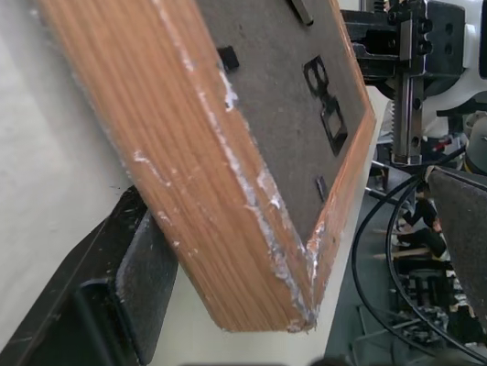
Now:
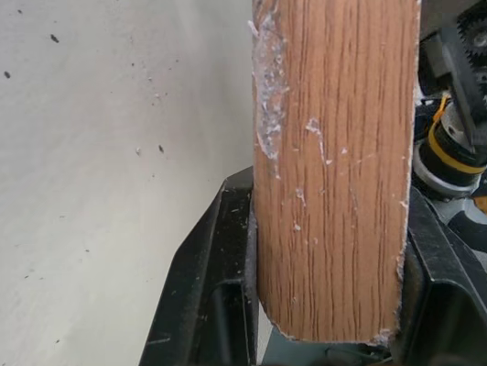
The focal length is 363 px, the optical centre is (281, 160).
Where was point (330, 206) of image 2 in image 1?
moved
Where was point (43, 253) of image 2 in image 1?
[61, 225]
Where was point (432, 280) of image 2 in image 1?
on the gripper
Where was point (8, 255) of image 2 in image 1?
[8, 229]
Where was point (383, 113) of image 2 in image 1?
moved
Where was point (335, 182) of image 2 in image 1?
moved
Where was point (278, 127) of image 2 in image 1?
moved
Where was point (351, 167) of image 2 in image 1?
moved
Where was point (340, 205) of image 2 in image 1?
moved
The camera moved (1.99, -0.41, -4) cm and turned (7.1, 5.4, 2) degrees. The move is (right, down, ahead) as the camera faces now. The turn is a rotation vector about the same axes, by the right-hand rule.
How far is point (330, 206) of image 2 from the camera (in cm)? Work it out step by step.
Match in image 1: it moved, so can't triangulate
Estimated depth: about 6.2 cm
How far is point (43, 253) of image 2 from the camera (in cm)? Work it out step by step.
Match in image 1: (61, 225)
Lens distortion: small
With the camera's turn undone = (61, 225) rotated by (-7.1, -5.4, -2) degrees = (6, 288)
Disparity in x = 6 - 43 = -37 px
Pixels from centre = 6 - 281 = -275 px
Depth = (focal length * move right - pixels from centre * move ahead) / disparity = (363 * 1.99 - (-275) * (-4)) / (-37) = (722.37 - 1100) / (-37) = -377.63 / (-37) = 10.2 cm
